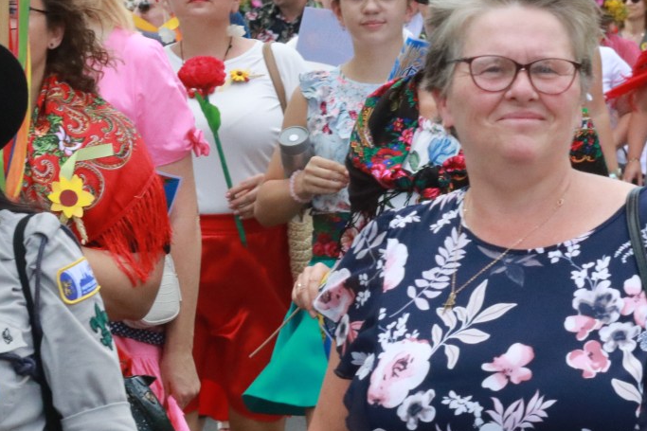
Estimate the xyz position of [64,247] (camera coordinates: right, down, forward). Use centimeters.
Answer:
(-41, 5, 340)

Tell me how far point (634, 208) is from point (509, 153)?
21cm

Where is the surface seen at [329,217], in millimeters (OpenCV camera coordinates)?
(16, 5, 5803)

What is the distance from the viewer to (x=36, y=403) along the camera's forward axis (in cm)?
331

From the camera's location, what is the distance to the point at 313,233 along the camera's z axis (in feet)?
20.6

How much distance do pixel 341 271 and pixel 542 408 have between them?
0.48 meters

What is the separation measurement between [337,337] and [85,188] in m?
1.40

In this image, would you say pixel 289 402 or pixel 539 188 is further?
pixel 289 402

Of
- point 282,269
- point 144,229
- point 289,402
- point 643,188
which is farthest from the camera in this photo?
point 282,269

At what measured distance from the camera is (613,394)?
9.71 ft

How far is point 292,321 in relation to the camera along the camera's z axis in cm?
572

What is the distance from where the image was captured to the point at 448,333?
10.1 ft

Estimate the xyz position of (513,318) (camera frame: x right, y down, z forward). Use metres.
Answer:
(0.28, 0.15, 3.04)

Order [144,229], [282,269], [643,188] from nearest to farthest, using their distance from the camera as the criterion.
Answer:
[643,188]
[144,229]
[282,269]

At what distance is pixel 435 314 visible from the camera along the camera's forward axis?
10.2ft

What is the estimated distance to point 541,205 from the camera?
322cm

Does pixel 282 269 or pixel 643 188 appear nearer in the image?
pixel 643 188

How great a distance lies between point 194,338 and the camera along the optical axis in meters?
6.41

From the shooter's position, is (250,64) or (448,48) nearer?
(448,48)

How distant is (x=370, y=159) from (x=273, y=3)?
813 cm

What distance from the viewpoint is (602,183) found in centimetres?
325

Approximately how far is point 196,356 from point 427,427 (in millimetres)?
3418

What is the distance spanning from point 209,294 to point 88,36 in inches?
72.2
